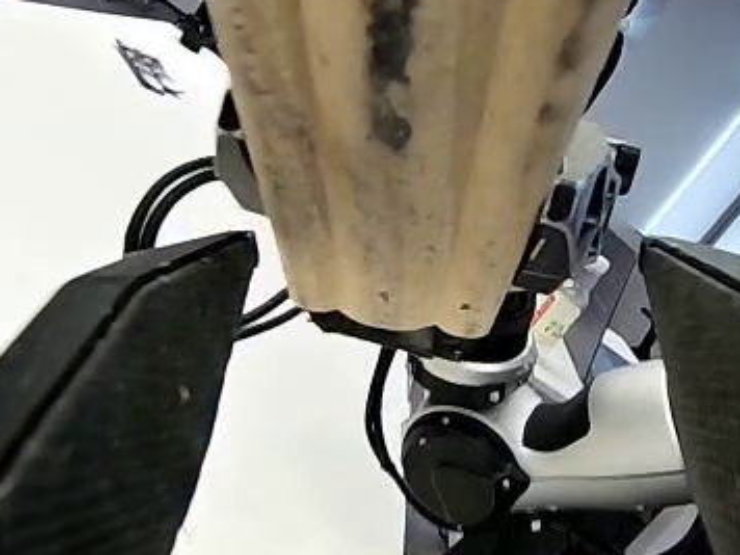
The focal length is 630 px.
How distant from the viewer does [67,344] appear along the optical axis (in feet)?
0.222

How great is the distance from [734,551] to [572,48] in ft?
0.198

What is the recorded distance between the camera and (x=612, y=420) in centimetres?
33.9

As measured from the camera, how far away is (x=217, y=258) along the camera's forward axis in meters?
0.090

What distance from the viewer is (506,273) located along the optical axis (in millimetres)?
116

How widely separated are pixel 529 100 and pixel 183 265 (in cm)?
4.9

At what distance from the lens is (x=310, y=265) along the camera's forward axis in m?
0.118

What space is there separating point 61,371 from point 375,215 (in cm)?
5.1

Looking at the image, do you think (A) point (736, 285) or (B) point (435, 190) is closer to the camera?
(A) point (736, 285)

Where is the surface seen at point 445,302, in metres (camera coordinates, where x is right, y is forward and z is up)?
(0.015, 0.124, -0.005)

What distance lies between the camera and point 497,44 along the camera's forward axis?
0.072 metres

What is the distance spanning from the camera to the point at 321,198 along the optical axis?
0.102 meters

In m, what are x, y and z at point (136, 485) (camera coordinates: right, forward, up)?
(-0.024, 0.074, -0.022)

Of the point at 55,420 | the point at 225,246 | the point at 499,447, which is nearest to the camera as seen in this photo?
the point at 55,420

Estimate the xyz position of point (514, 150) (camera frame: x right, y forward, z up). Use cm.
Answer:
(2.0, 8.6, 1.8)

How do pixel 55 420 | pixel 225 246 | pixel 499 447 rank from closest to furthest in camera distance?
pixel 55 420
pixel 225 246
pixel 499 447

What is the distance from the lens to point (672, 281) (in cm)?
8.1

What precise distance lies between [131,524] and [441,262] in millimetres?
61

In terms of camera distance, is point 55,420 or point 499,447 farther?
point 499,447

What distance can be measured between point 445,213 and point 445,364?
0.229m

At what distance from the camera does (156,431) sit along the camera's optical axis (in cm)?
7.8

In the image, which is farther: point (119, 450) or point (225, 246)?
point (225, 246)

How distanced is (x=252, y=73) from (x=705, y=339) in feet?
0.222
